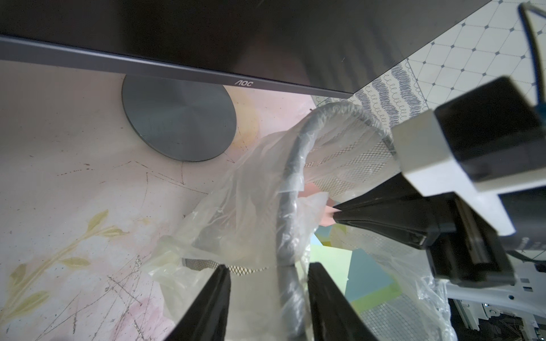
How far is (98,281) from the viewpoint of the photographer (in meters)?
0.233

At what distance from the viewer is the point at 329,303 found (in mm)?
69

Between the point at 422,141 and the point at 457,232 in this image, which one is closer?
the point at 422,141

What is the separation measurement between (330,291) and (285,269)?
22 millimetres

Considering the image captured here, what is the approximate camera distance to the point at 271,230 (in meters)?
0.097

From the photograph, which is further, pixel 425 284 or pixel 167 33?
pixel 425 284

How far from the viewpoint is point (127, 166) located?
28.1cm

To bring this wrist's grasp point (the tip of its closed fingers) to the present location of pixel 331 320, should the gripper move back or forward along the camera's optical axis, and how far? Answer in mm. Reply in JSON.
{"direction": "back", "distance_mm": 29}

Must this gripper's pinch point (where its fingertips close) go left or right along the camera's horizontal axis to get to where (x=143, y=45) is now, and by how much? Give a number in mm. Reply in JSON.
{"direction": "left", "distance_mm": 88}

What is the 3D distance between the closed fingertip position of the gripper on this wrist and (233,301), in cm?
2.7

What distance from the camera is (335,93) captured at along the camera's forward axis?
0.371 metres

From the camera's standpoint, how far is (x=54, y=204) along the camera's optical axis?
22.8 centimetres

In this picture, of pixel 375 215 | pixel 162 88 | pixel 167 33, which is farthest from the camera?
pixel 162 88

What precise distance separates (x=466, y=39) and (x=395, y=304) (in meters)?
0.563

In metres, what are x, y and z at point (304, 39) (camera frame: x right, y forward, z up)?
(0.035, 0.192, 0.120)

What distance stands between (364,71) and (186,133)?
0.324 m

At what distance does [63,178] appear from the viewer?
0.781 ft

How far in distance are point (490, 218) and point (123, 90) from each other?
416mm

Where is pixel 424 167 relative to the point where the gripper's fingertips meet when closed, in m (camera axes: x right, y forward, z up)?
(0.082, 0.007, 0.050)

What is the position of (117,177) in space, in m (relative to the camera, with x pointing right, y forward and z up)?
(-0.215, 0.271, -0.015)

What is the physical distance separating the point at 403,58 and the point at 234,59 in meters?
0.328

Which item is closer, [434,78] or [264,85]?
[264,85]

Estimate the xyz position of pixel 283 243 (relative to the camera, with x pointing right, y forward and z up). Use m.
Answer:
(0.006, 0.091, -0.034)

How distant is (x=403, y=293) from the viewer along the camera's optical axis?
20.9 cm

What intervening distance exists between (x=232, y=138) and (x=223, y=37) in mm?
249

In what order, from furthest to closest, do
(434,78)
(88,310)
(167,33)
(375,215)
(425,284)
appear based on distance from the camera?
1. (434,78)
2. (88,310)
3. (425,284)
4. (375,215)
5. (167,33)

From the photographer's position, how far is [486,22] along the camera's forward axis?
408mm
